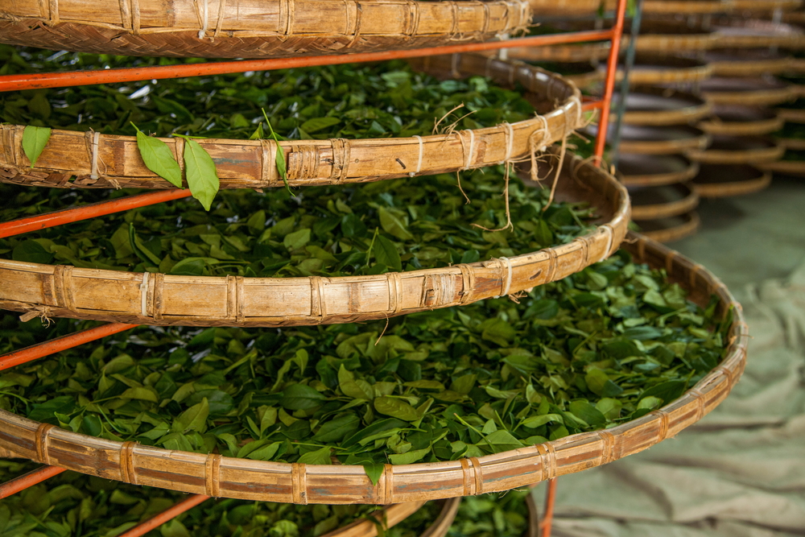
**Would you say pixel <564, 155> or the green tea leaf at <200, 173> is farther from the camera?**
Pixel <564, 155>

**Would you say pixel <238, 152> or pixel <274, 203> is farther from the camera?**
Pixel <274, 203>

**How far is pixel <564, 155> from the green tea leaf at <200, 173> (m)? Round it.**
0.5 metres

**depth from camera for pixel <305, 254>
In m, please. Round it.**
1.2 metres

